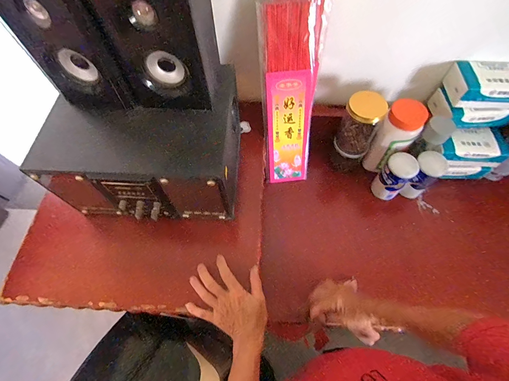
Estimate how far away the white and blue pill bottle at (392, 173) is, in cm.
66.4
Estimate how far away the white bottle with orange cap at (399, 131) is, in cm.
65.4
